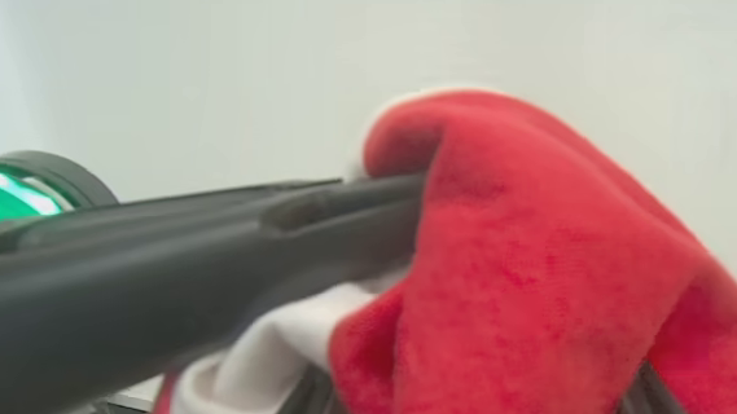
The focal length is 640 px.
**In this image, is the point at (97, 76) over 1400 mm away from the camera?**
Nope.

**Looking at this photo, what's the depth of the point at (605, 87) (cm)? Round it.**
53 cm.

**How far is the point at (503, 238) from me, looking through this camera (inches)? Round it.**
3 in.

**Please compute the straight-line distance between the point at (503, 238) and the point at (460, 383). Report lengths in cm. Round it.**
2 cm.

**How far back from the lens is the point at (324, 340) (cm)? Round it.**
9 cm.

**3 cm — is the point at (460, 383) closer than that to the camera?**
Nope.

